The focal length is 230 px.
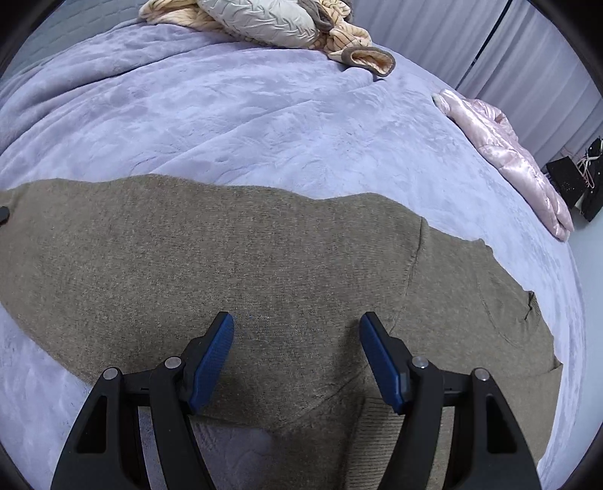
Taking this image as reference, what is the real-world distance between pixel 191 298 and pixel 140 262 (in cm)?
3.7

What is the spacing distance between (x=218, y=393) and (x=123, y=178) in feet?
0.495

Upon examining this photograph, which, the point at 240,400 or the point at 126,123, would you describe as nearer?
the point at 240,400

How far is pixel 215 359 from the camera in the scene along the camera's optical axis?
3.28 inches

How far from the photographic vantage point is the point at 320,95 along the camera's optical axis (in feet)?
0.795

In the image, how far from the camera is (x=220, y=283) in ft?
0.378

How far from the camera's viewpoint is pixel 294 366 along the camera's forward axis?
10.5 centimetres

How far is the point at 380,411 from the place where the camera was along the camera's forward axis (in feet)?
0.339

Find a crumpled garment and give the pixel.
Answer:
[361,56]

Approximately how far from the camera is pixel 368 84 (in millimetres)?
331

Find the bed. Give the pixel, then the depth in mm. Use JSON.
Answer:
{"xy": [226, 123], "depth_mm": 186}

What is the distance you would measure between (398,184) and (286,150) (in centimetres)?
11.3

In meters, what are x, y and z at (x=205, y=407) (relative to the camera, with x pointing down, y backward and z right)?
(0.069, -0.086, -0.041)

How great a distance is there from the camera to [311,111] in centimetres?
20.4

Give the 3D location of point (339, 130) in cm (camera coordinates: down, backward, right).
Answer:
(-12.9, -20.6, 4.5)

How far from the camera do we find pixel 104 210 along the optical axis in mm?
111

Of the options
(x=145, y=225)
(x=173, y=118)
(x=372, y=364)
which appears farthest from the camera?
(x=173, y=118)

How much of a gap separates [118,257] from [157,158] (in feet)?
0.302

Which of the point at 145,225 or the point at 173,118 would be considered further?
the point at 173,118
